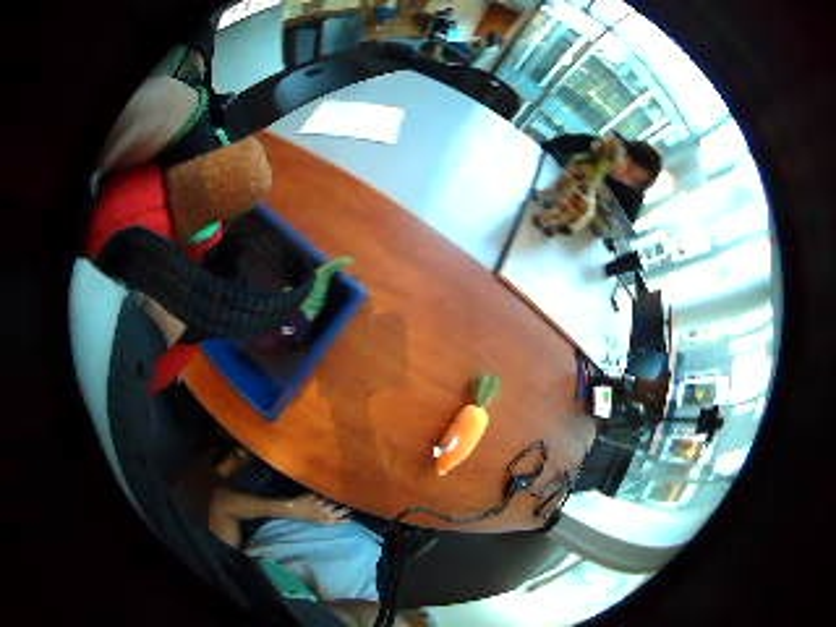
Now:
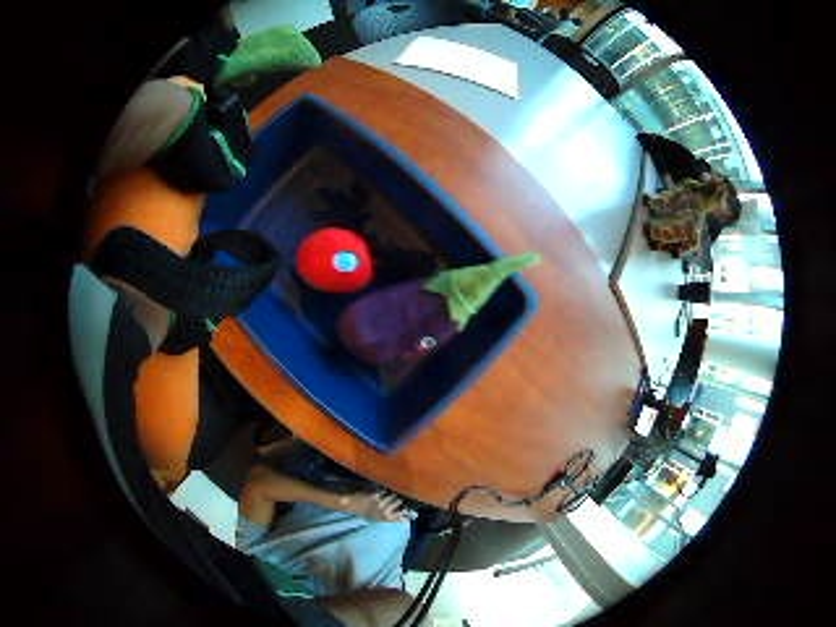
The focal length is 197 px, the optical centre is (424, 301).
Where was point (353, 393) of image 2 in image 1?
[258, 382]
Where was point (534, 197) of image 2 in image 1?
[398, 221]
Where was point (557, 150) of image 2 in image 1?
[427, 177]
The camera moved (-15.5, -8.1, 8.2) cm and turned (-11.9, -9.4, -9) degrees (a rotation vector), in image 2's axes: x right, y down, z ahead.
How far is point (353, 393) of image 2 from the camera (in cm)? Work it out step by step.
In image 1: (258, 382)
Lens distortion: too large to triangulate
Depth by eye: about 22.8 cm
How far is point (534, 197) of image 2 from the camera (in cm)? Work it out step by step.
In image 1: (398, 221)
Lens distortion: too large to triangulate
Depth by eye: about 30.0 cm
